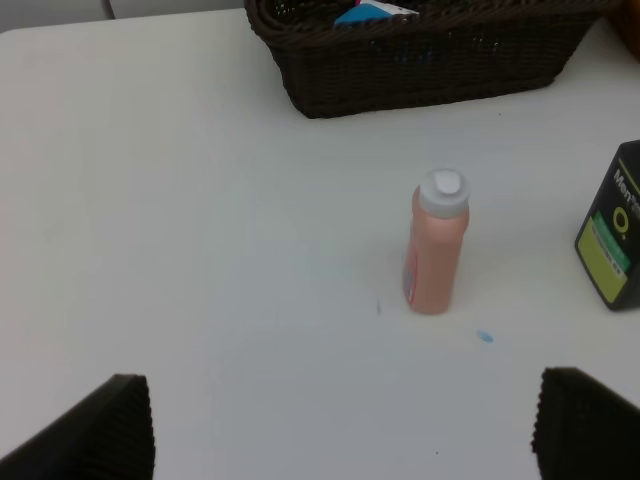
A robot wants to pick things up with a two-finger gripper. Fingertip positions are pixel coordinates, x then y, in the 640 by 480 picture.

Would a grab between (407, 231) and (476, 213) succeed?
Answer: Yes

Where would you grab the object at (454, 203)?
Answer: [[396, 224], [482, 217]]

